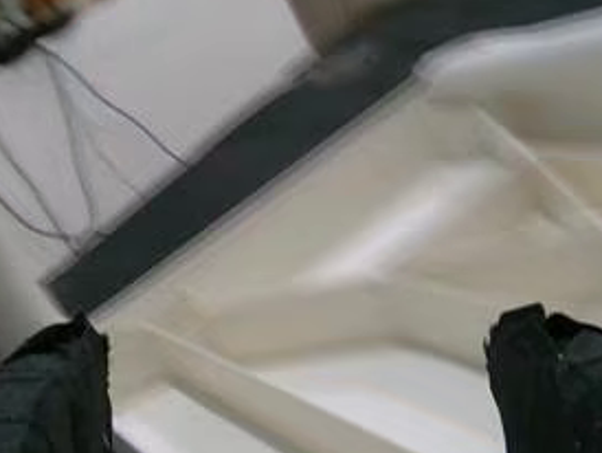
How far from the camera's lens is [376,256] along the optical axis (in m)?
0.474

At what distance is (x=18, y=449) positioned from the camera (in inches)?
2.80

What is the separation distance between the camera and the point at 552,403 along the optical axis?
8.9 cm

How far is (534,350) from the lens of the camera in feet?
0.309

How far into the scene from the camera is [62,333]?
98 millimetres

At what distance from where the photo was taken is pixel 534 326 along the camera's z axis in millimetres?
96

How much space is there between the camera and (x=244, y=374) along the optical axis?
0.351 m
